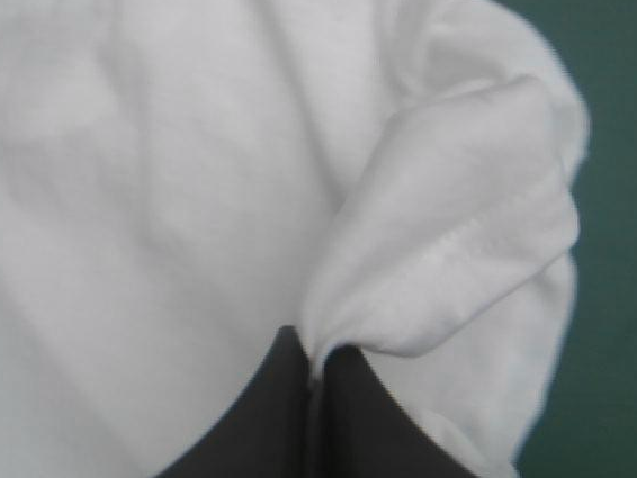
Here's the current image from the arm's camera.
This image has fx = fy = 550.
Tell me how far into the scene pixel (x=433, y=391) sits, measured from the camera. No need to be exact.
7 inches
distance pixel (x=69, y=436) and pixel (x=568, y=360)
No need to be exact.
8 inches
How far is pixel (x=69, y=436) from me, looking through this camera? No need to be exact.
9 inches
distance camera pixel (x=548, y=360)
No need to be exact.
7 inches
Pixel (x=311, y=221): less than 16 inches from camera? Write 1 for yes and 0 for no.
1
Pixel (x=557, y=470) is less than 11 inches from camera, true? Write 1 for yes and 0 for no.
1
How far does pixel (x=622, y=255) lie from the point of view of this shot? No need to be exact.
7 inches
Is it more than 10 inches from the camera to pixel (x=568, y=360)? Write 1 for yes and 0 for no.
0
